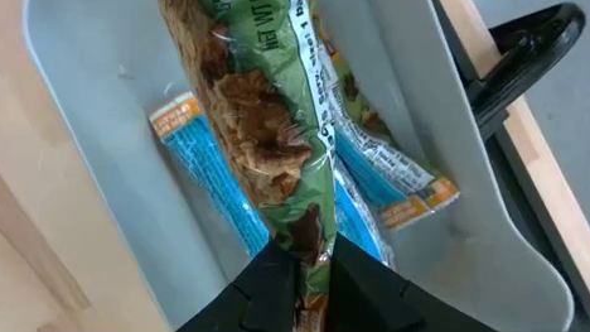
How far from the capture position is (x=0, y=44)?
203 millimetres

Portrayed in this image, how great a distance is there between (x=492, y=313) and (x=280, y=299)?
146 millimetres

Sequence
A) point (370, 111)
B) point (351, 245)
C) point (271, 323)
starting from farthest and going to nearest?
point (370, 111) > point (351, 245) > point (271, 323)

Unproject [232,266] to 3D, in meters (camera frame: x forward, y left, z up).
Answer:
(0.215, 0.033, -0.053)

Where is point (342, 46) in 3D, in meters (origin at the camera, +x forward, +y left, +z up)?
(0.204, -0.023, 0.058)

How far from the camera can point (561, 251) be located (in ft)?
0.703

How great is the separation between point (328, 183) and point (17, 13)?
0.668 feet

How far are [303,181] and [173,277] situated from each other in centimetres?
9.9

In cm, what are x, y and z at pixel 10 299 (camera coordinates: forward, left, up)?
(21.6, 15.7, -7.4)

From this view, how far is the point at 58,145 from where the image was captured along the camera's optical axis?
21.0 centimetres

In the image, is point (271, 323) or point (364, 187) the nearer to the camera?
point (271, 323)

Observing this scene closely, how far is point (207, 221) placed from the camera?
211 millimetres

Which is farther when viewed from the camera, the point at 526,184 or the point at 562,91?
the point at 562,91

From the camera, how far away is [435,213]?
0.212 meters

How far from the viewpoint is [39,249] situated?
0.214m

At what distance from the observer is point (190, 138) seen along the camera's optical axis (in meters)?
0.189

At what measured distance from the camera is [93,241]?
0.216 meters

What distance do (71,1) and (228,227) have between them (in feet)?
0.401

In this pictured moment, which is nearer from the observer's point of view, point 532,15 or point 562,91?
point 532,15

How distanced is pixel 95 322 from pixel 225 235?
9.1 cm

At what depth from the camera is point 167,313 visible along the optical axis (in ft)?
0.456

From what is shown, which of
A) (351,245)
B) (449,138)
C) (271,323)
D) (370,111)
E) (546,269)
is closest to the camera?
(271,323)

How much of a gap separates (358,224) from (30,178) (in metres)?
0.172
